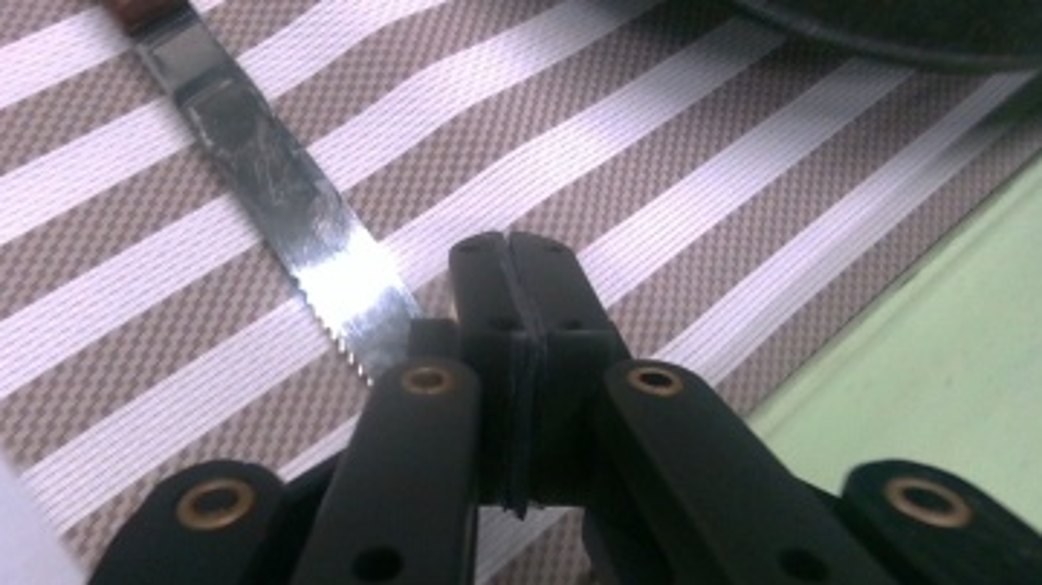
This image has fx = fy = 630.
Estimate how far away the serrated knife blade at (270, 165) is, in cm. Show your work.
Physical span ≈ 1.5 cm
Opposite edges: (232, 192), (301, 144)
Span in pixels = √((301 - 232)² + (192 - 144)²) = 84 px
Distance = focal length · physical span / span in pixels = 630 · 1.5 / 84 = 11.2 cm
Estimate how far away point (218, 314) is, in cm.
10.3
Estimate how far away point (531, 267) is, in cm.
9.4
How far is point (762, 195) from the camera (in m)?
0.12
